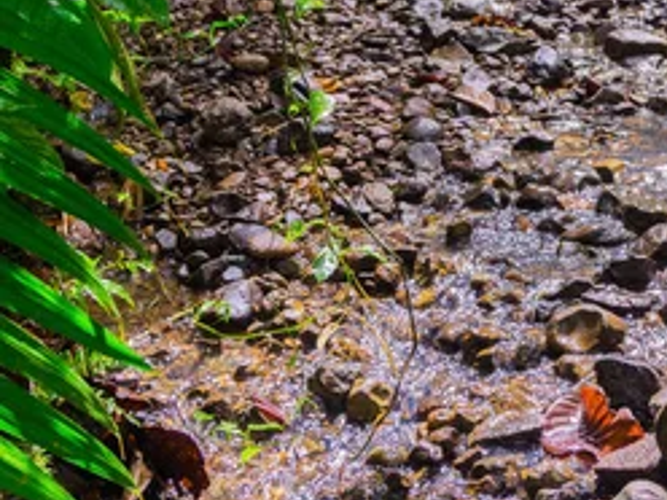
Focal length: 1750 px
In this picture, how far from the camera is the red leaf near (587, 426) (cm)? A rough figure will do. 285 cm
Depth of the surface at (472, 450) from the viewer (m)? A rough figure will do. 2.84 m
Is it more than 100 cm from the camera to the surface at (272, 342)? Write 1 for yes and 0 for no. 1
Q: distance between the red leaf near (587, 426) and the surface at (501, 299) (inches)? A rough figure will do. 21 in
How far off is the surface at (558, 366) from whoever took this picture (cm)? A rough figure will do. 305 cm
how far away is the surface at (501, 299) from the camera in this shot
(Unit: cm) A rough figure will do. 333 cm
